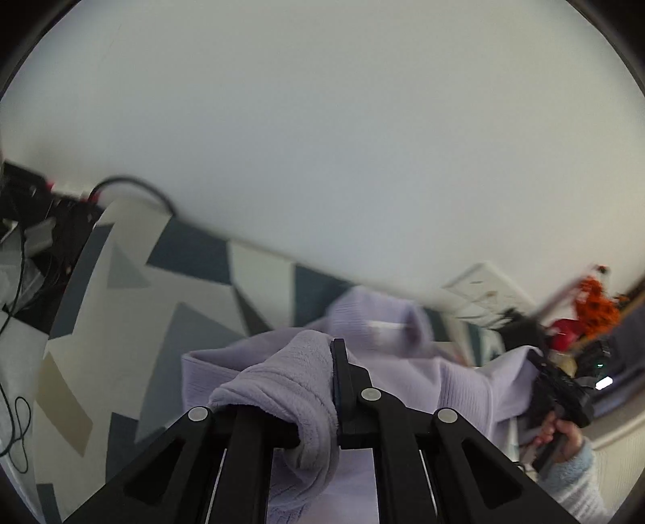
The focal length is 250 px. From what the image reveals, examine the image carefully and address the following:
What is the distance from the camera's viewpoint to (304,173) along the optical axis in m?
0.244

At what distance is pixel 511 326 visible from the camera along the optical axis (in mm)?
577

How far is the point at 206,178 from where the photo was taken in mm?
239

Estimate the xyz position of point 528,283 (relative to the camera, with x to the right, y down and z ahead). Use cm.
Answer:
(46.6, 1.1, 41.6)

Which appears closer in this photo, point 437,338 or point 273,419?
point 273,419

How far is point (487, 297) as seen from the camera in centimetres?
44.5

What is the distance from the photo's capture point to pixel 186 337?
21.7 centimetres

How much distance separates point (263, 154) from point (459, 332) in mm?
510

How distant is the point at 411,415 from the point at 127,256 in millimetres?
290

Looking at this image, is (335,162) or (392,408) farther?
(335,162)

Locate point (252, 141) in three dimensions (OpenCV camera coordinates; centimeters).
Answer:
(-6.7, -13.3, 21.0)

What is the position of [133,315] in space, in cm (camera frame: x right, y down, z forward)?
(-18.7, 3.7, 19.3)

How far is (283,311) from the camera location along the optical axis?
29.4 cm

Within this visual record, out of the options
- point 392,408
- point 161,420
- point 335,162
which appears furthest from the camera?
point 335,162

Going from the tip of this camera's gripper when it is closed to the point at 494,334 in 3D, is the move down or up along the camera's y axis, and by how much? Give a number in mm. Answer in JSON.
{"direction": "down", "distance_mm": 130}

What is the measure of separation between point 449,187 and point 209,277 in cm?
29.8

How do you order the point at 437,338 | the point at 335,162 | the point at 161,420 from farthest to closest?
the point at 437,338, the point at 335,162, the point at 161,420

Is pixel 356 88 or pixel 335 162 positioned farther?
pixel 335 162

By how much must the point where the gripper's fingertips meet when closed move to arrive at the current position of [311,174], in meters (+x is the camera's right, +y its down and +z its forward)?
(-0.010, -0.143, 0.114)

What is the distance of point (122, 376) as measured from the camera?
0.160 metres

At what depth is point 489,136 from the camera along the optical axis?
0.623 feet

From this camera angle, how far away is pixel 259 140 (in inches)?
8.26

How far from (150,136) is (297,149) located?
0.531 ft

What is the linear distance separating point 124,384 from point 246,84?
0.291m

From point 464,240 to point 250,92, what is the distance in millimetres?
330

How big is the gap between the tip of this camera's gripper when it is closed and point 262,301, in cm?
17.0

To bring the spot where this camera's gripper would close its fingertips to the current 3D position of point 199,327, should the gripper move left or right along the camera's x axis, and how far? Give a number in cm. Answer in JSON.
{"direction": "left", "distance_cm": 12.5}
